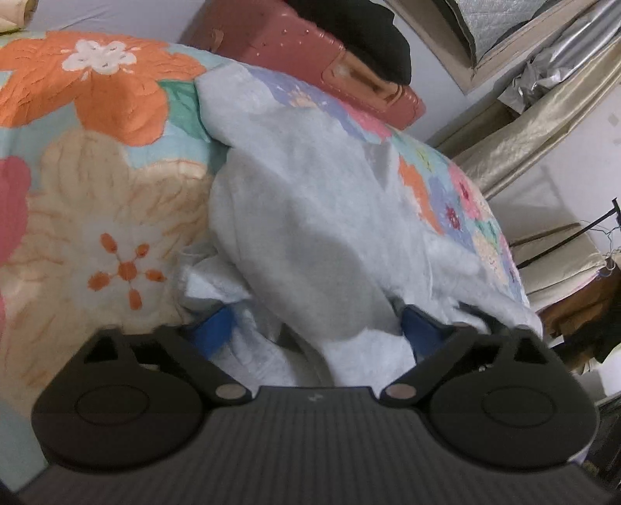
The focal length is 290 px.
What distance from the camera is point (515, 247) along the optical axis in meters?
1.076

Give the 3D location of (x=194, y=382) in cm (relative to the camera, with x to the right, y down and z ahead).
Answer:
(-3.0, 3.6, 6.3)

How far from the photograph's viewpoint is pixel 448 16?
1.786 feet

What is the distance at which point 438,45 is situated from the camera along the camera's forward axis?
69.1cm

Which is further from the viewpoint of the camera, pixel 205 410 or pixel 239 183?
pixel 239 183

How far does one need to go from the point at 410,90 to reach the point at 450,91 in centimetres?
62.0

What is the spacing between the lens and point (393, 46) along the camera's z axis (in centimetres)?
38.5

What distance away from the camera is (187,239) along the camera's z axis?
0.469 feet

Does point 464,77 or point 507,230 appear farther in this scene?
point 507,230

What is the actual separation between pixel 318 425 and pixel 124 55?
0.839ft

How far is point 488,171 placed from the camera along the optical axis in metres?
0.993

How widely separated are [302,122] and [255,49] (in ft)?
0.584

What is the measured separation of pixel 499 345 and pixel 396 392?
4.3 centimetres

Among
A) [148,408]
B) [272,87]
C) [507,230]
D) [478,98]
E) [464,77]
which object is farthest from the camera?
[507,230]

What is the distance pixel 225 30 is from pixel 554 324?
4.425 ft

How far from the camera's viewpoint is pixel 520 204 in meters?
1.179

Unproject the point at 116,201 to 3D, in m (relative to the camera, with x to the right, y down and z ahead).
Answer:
(-0.101, -0.020, 0.122)

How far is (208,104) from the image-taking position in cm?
17.9

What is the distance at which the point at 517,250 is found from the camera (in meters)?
1.055

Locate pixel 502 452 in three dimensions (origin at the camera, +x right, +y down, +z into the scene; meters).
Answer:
(0.037, 0.041, 0.036)

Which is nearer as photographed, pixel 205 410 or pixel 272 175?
pixel 205 410

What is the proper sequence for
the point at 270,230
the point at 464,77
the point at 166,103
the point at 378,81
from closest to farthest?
the point at 270,230, the point at 166,103, the point at 378,81, the point at 464,77

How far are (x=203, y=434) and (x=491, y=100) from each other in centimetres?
142.6
